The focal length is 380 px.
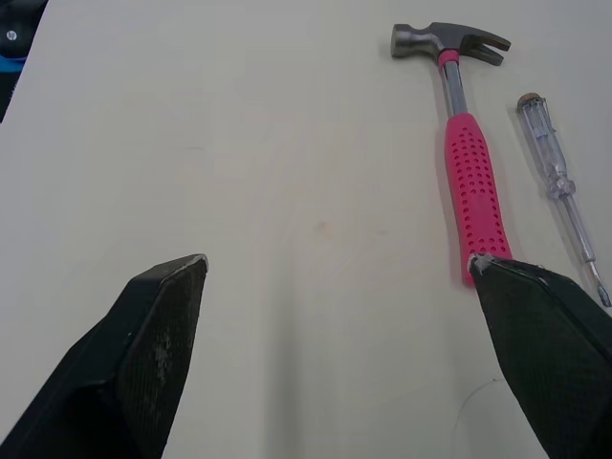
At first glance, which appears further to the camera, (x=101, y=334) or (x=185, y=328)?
(x=185, y=328)

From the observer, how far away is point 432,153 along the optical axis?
228 mm

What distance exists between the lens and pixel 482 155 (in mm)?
211

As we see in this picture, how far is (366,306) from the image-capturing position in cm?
18.8

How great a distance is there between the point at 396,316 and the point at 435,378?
32mm

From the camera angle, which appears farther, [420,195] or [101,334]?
[420,195]

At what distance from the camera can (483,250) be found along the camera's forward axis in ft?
0.615

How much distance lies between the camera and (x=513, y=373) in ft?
0.267

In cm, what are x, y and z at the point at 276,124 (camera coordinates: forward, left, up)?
(24.8, 2.0, 7.0)

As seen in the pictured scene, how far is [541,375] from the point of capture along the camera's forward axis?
7.2cm

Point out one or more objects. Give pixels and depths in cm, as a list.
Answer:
- hammer (463, 152): 21.4 cm

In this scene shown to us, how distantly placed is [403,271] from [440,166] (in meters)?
0.071

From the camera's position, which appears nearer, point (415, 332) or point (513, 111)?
point (415, 332)

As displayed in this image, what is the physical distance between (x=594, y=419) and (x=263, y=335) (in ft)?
0.469

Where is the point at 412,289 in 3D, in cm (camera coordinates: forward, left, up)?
(19.0, -5.3, -2.9)

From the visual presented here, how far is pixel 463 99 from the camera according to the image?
0.237 m

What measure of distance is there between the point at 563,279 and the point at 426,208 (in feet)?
0.463

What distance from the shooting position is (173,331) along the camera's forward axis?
0.247 feet
